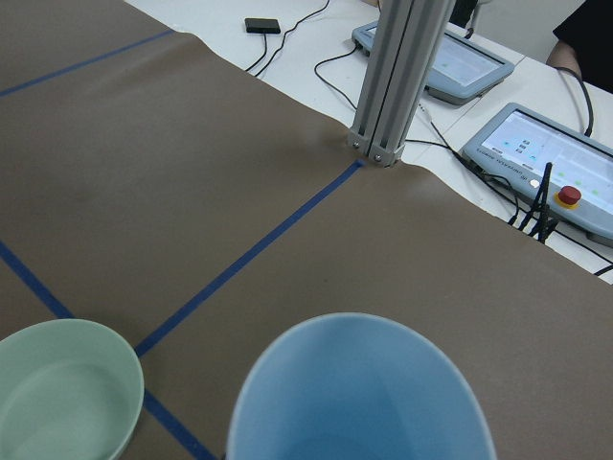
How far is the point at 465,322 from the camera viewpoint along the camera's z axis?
16.53 inches

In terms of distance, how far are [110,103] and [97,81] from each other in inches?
2.18

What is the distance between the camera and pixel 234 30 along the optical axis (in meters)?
0.931

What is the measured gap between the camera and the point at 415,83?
18.56 inches

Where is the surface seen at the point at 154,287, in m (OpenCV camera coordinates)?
(-0.139, 0.054, 0.404)

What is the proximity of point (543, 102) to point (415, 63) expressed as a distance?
0.550 metres

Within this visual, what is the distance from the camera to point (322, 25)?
0.988m

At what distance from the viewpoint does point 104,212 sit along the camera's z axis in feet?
1.484

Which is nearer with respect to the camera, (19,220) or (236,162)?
(19,220)

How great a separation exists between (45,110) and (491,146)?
0.654m

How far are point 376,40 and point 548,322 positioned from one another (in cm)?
33.3

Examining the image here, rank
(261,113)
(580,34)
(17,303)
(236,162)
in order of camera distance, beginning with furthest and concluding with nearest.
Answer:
(580,34) → (261,113) → (236,162) → (17,303)

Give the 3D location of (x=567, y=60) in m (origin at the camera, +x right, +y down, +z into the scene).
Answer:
(0.615, -0.396, 1.039)

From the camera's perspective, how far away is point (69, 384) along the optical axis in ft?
1.105

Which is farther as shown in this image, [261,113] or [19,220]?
[261,113]

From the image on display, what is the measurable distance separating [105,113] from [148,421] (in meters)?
0.389

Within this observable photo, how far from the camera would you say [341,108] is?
31.01 inches

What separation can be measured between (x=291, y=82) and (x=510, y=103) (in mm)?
412

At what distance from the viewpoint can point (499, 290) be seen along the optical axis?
449mm

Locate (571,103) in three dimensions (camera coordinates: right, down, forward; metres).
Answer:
(0.528, -0.250, 0.879)

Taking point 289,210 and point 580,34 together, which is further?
point 580,34

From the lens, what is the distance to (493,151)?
2.359 feet

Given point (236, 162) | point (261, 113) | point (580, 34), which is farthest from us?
point (580, 34)
